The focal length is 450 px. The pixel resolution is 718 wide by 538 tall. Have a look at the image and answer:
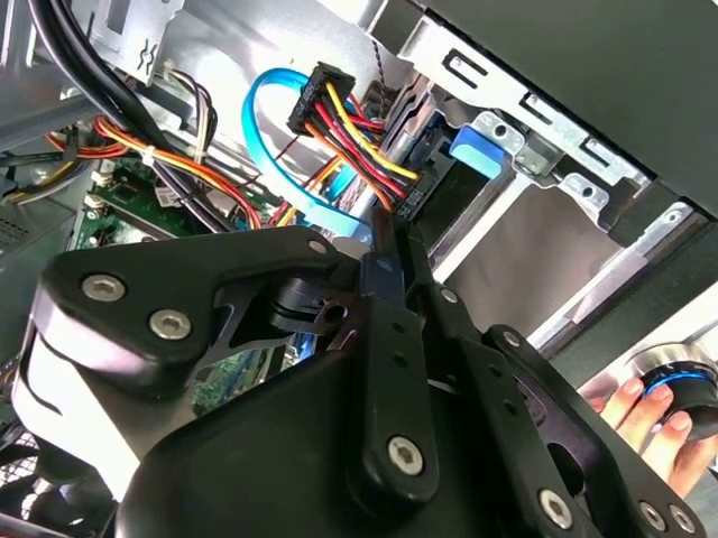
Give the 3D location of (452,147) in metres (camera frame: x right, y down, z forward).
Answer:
(0.029, -0.037, 0.137)

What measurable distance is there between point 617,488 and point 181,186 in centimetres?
22.7

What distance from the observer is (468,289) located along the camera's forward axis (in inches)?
11.10

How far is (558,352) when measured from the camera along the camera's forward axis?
0.16 m

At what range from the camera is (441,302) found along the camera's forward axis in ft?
0.40

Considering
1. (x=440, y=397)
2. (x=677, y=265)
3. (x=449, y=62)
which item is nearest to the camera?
(x=440, y=397)

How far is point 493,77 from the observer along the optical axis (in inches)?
4.55

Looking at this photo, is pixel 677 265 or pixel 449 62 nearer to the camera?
pixel 449 62

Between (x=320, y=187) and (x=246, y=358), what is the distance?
20.0 centimetres

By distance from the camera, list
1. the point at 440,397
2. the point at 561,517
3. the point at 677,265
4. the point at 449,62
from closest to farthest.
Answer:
the point at 561,517
the point at 440,397
the point at 449,62
the point at 677,265

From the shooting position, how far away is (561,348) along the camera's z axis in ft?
0.52

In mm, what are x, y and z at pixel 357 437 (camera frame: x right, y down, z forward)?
(0, 26, 67)

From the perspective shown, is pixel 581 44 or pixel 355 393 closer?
pixel 355 393

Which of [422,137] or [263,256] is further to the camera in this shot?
[422,137]

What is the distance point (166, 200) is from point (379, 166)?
0.632 ft

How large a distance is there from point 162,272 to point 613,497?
94mm

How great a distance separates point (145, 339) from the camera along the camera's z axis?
6.8 centimetres

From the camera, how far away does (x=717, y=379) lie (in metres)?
0.35

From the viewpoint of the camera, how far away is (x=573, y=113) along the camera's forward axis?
0.12 meters

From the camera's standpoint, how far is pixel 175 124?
293mm

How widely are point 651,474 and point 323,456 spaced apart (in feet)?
0.23

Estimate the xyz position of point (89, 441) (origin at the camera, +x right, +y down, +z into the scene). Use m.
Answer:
(-0.043, 0.028, 0.070)

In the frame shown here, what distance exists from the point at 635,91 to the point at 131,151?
282 millimetres
